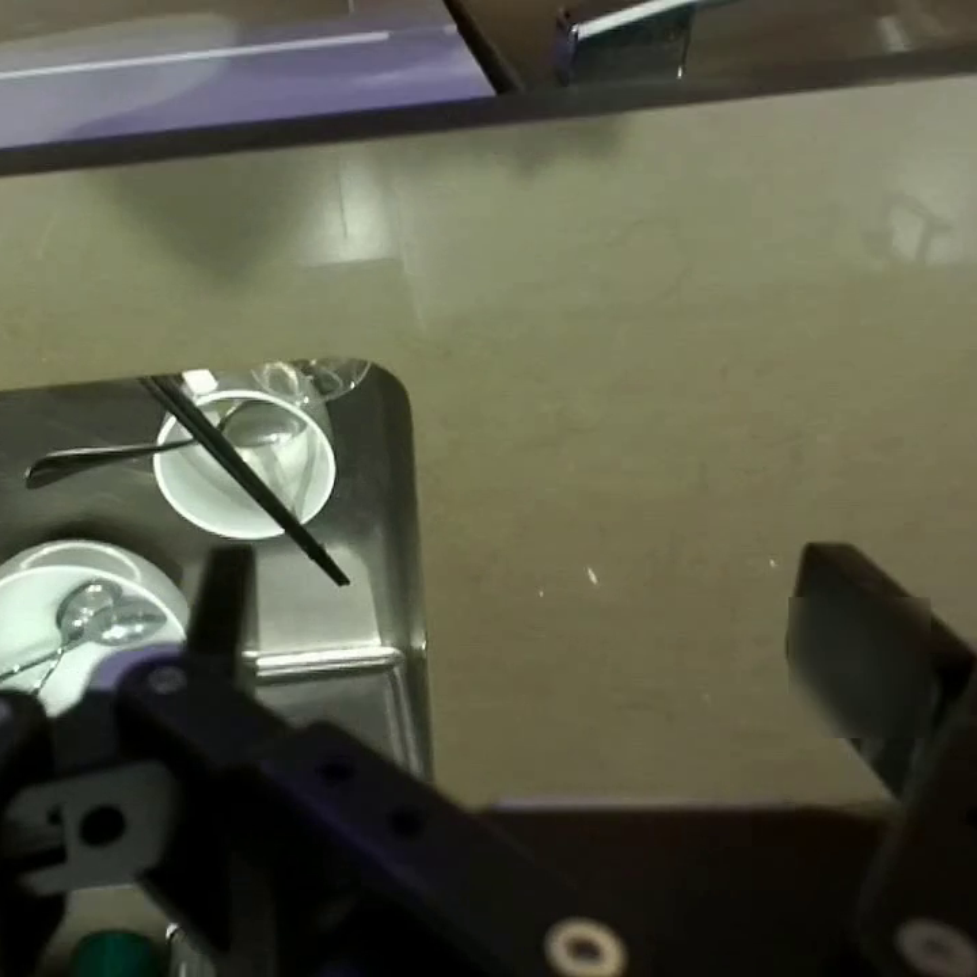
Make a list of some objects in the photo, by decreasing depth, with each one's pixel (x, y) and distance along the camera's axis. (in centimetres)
- metal spoon: [251, 424], 64.2 cm
- white bowl: [189, 479], 64.0 cm
- black chopstick: [179, 406], 57.4 cm

